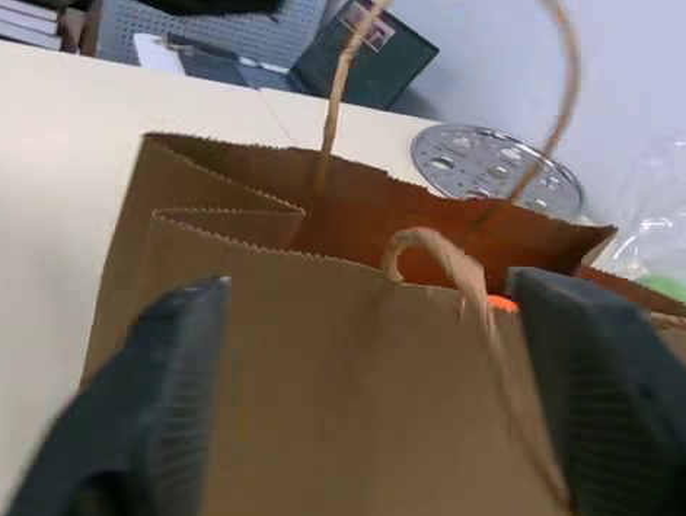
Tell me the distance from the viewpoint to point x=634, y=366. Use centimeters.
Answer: roughly 7.3cm
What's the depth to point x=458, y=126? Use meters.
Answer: roughly 0.755m
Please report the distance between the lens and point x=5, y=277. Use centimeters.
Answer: roughly 30.1cm
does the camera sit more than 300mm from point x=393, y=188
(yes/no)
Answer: no
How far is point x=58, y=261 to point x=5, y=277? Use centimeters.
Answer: roughly 3.1cm
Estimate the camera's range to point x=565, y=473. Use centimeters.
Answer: roughly 8.5cm
